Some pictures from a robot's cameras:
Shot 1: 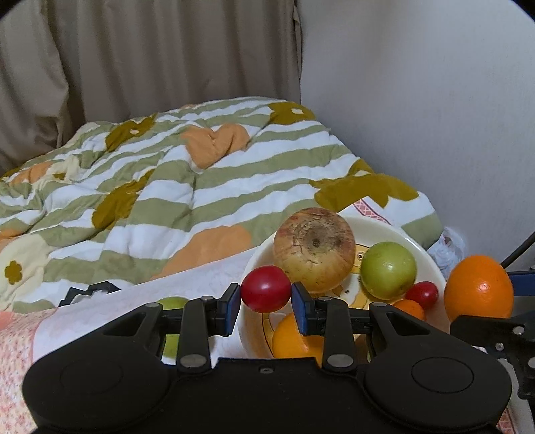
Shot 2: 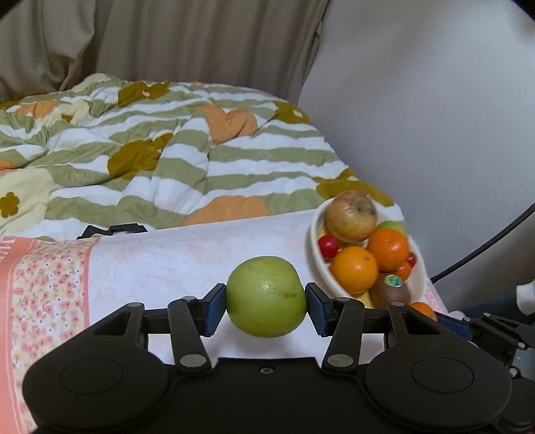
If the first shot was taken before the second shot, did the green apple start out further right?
yes
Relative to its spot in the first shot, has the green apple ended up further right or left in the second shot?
left
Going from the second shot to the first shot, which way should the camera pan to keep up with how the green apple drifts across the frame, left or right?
right
